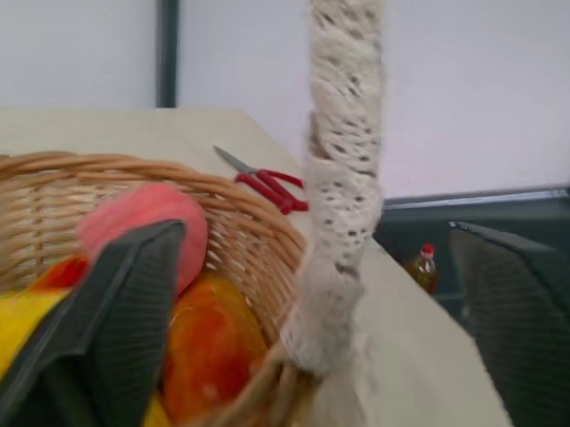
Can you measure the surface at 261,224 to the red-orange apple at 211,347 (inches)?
The direct distance between the surface at 261,224 and the red-orange apple at 211,347 works out to 3in.
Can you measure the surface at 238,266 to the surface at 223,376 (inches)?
The direct distance between the surface at 238,266 and the surface at 223,376 works out to 3in.
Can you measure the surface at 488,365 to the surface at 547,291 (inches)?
The direct distance between the surface at 488,365 and the surface at 547,291 works out to 1in.
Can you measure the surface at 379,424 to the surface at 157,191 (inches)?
The direct distance between the surface at 379,424 and the surface at 157,191 works out to 7in.
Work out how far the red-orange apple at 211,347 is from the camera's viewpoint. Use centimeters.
The range from the camera to the red-orange apple at 211,347 is 18cm.
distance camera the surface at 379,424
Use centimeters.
The camera sees the surface at 379,424 at a depth of 24cm.
